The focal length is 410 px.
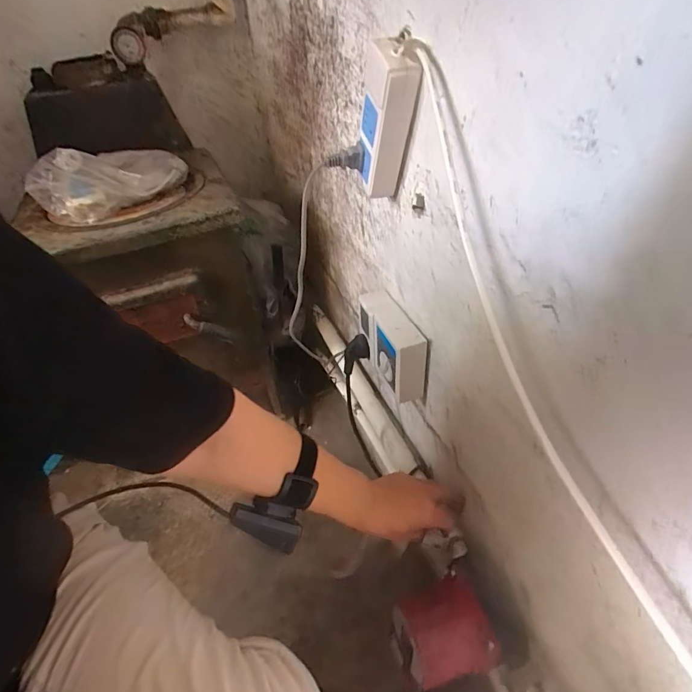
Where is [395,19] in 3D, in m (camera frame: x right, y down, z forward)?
(0.043, -0.285, 0.360)

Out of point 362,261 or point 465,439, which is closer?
point 465,439

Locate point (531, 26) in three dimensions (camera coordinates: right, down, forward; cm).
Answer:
(10.5, -18.0, 23.5)

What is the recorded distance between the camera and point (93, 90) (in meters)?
0.77

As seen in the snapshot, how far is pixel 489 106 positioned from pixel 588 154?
8.8 cm

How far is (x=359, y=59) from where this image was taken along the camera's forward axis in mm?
436

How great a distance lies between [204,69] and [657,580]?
3.651 ft

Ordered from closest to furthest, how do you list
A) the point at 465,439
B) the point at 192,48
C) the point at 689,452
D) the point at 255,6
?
the point at 689,452
the point at 465,439
the point at 255,6
the point at 192,48

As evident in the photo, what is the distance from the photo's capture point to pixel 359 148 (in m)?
0.41

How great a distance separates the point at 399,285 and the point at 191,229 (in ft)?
1.02

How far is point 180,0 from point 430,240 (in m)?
0.82

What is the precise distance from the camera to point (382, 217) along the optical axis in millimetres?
501

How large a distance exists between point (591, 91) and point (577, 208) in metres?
0.06

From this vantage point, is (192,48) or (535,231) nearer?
(535,231)

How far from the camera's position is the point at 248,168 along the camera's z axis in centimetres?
103.9

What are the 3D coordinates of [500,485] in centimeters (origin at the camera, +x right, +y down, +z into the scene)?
(15.3, 13.8, 40.9)

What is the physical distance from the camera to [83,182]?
610 mm

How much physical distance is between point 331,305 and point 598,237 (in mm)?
650

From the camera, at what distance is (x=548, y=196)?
0.850 ft

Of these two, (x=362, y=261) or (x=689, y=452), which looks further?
(x=362, y=261)

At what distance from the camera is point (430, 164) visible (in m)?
0.36

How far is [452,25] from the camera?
0.29m

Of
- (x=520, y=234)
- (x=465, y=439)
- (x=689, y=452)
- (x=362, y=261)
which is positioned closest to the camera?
(x=689, y=452)
